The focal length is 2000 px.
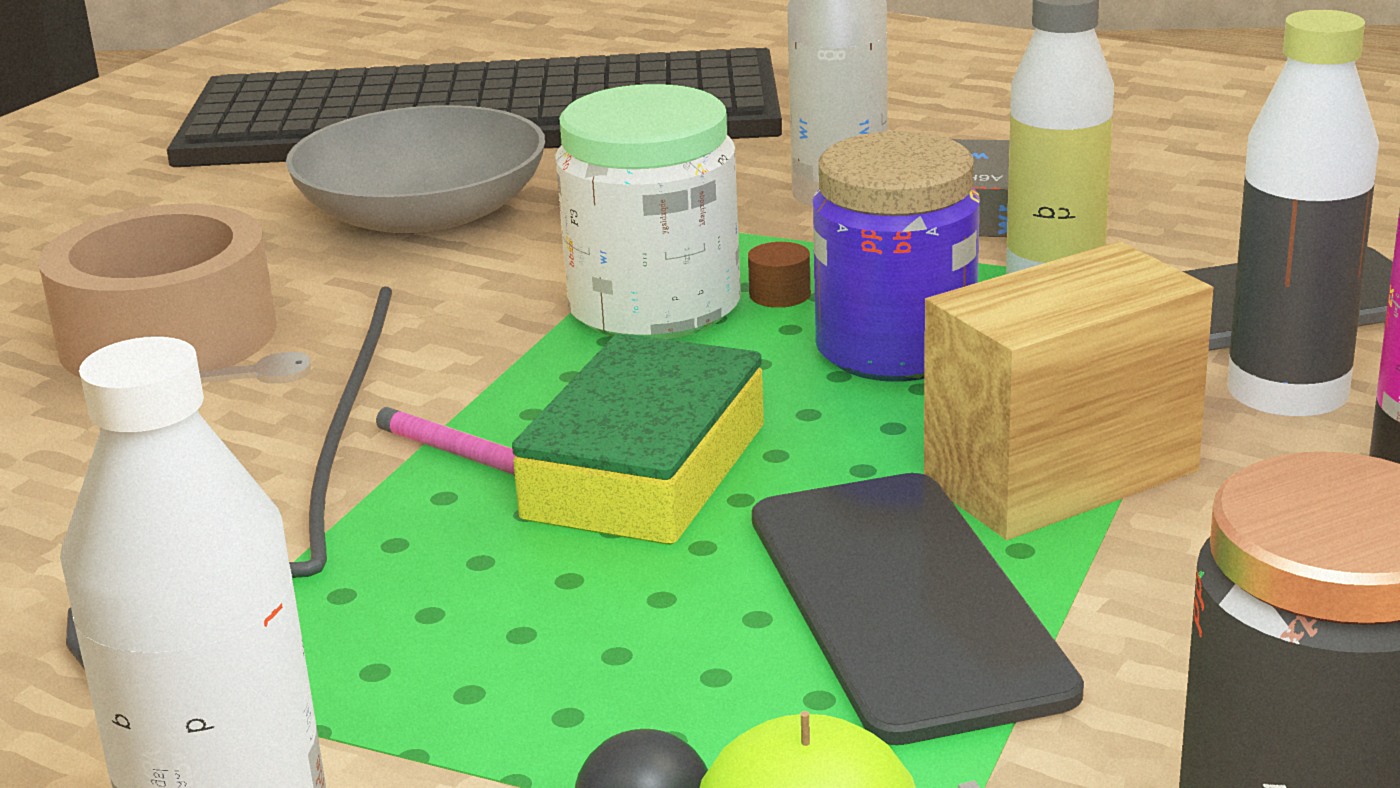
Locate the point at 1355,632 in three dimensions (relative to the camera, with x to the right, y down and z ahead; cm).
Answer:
(16.2, 5.9, 49.6)

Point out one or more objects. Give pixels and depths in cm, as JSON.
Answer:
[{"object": "jar", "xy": [889, 246], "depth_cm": 85.0}, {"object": "bottle", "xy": [1059, 138], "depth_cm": 92.5}]

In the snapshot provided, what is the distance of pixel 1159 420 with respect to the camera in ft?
2.56

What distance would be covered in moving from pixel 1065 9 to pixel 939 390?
227 mm

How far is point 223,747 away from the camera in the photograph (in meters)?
0.55

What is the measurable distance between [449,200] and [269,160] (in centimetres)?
19.4

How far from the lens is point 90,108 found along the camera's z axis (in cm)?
127.4

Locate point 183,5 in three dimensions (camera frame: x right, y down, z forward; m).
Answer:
(-0.876, -0.659, 3.400)

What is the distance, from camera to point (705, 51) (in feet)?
4.15

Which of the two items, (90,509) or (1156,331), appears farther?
(1156,331)

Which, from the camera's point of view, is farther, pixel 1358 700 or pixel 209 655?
pixel 209 655

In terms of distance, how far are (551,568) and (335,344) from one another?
23.7 cm

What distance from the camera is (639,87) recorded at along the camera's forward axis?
3.112 feet

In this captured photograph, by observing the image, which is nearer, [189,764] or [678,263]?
[189,764]

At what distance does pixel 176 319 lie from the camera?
90.8 cm

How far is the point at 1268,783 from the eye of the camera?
0.52 m

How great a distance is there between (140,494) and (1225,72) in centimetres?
88.1

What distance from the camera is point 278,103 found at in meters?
1.21
